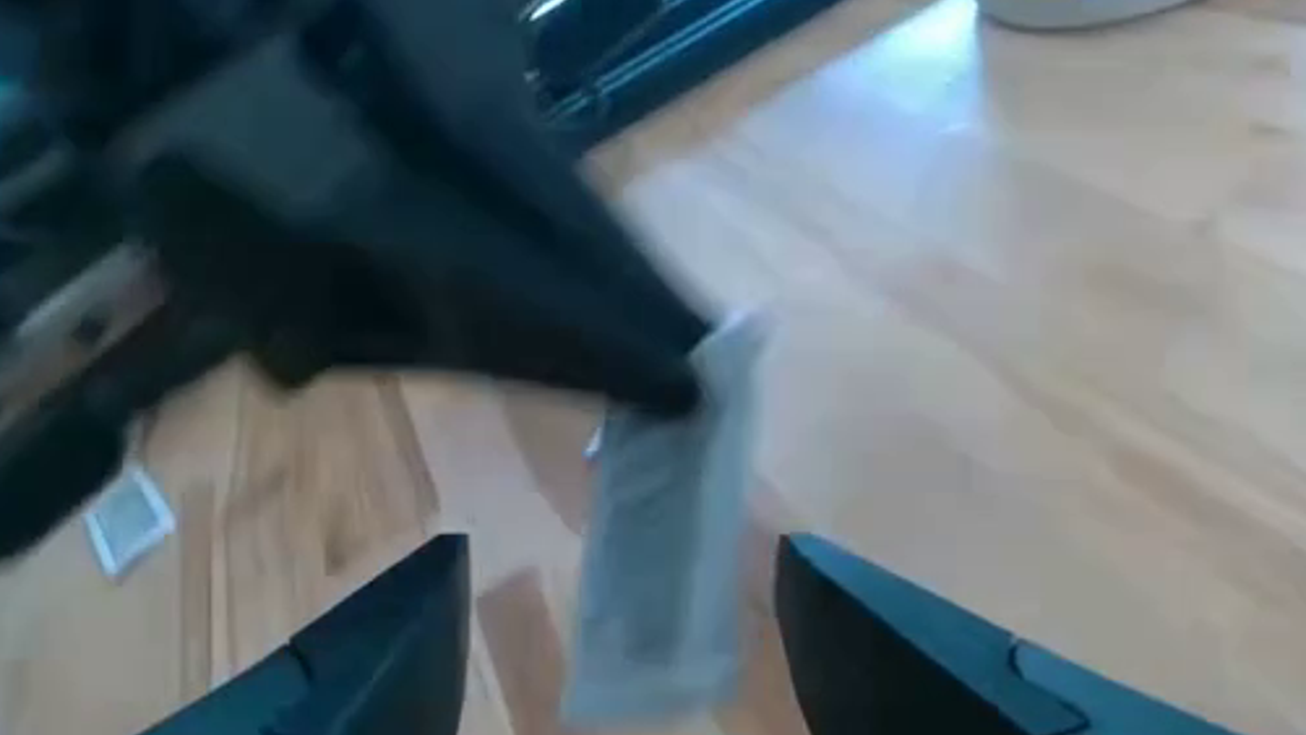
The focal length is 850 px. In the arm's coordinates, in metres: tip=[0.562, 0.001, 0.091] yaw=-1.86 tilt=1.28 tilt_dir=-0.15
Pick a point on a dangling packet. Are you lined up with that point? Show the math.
Dangling packet: at (658, 538)
Where the gripper would land if lowered vertically: (641, 574)
Gap right in the picture ~ 0.003 m
Gap up in the picture ~ 0.003 m
Picture right, in the arm's axes = (cos(yaw), sin(yaw)) = (cos(-1.86), sin(-1.86)) = (-0.285, -0.958)
Picture up, in the arm's axes = (-sin(yaw), cos(yaw)) = (0.958, -0.285)
Move = gap right * picture right + gap up * picture up = 0.003 * (-0.285, -0.958) + 0.003 * (0.958, -0.285) = (0.002, -0.004) m
Target = tip + move = (0.562, 0.001) + (0.002, -0.004) = (0.564, -0.003) m
Distance to move = sqrt(0.002**2 + (-0.004)**2) = 0.004 m
Lined up (within 0.02 m)? 0.004 < 0.02, so yes
